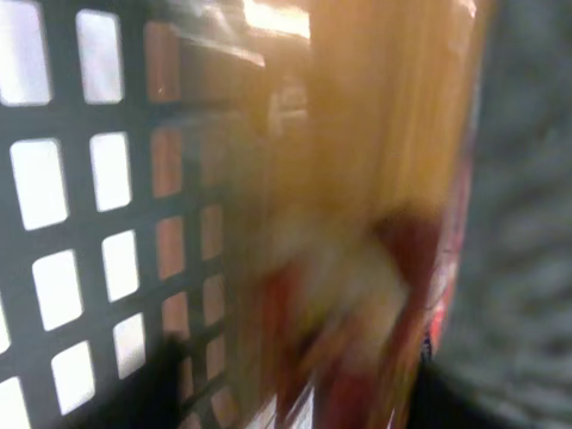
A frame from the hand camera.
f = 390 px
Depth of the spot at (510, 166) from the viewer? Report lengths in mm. about 194 mm
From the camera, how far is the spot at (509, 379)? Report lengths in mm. about 222 mm
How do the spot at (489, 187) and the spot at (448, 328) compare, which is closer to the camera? the spot at (489, 187)
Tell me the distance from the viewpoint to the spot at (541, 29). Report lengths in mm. about 172 mm
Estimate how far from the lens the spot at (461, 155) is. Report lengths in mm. about 205 mm
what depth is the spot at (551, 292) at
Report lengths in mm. about 199 mm
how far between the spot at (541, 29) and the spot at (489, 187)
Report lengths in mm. about 77 mm
